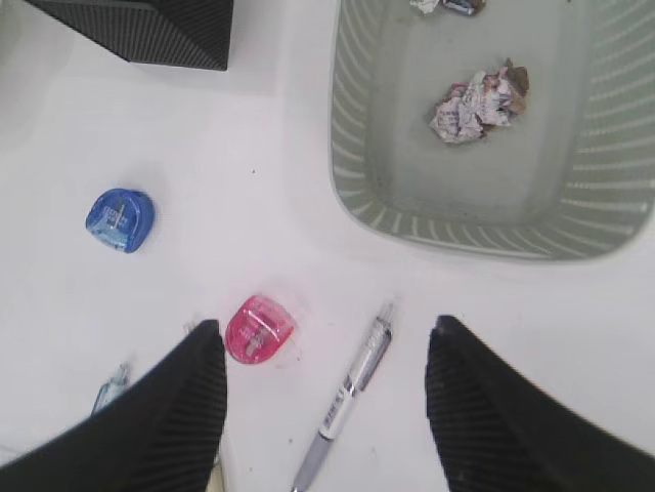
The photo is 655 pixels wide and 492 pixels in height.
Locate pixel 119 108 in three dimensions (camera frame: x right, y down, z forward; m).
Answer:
(-0.143, -0.080, 0.343)

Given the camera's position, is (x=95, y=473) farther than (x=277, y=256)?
No

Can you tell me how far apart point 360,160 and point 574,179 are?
0.125 meters

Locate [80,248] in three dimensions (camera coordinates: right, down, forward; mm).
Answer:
(-173, 15, 350)

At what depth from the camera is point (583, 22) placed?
0.301 m

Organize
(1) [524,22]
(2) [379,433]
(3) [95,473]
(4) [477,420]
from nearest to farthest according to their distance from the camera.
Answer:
(3) [95,473] < (4) [477,420] < (1) [524,22] < (2) [379,433]

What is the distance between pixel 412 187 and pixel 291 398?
0.161m

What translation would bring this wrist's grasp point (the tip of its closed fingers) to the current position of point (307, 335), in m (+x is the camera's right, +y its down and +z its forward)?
(-0.013, 0.047, 0.212)

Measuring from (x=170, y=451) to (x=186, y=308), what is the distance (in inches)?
10.77

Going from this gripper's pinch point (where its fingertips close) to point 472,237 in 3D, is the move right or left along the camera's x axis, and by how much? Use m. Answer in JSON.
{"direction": "right", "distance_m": 0.078}

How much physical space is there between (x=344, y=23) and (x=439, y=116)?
8.6 cm

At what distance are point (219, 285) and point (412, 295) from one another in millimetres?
129

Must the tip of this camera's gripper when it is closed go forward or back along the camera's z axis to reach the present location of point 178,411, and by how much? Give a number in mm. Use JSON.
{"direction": "back", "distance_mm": 38}

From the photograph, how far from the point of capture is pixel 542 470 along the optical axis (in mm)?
62

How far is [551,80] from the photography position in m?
0.305

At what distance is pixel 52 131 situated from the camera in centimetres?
35.0

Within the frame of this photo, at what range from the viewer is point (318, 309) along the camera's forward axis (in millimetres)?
331

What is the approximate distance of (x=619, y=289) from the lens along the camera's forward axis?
0.309 metres

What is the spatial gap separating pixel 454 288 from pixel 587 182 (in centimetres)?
9.8

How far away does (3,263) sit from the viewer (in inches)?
14.07

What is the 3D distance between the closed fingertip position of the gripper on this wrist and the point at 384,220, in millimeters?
157

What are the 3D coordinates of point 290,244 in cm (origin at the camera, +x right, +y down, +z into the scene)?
(-2.6, 1.2, 33.2)

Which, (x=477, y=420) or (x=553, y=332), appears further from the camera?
(x=553, y=332)

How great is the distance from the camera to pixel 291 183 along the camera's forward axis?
331 millimetres

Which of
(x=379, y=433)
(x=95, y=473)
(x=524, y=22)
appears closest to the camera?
(x=95, y=473)

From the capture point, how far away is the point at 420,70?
1.032 ft

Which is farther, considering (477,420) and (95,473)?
(477,420)
